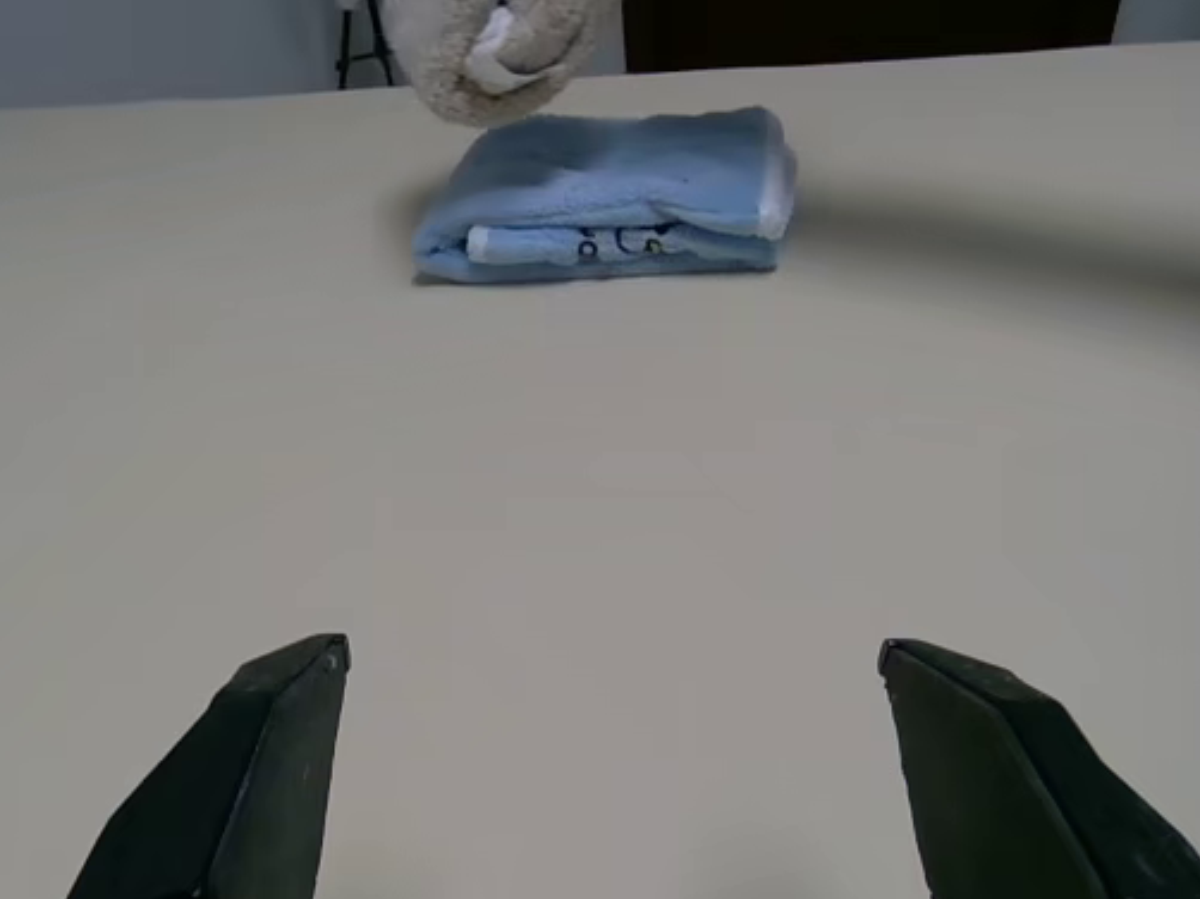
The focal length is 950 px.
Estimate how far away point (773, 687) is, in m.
0.236
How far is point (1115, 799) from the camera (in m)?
0.080
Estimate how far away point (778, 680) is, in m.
0.238
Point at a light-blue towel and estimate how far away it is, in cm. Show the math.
Location: (555, 197)
Edge pixels: (434, 204), (792, 188)
Size in the image = √((792 - 434)² + (204 - 188)²) = 358 px
Real size ≈ 17.4 cm
Distance = focal length · real size / size in the image = 950 · 17.4 / 358 = 46.2 cm
